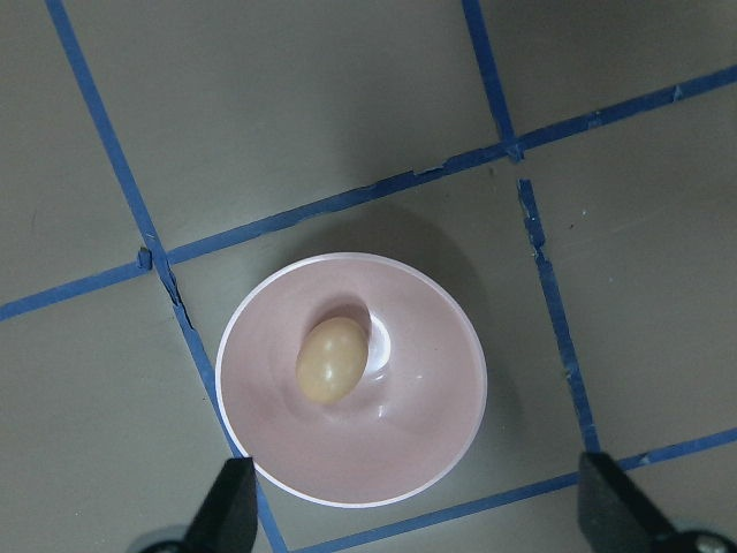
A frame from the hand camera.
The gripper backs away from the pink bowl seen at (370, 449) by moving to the right.
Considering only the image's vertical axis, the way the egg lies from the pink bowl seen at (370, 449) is up.
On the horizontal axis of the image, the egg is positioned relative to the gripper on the left.
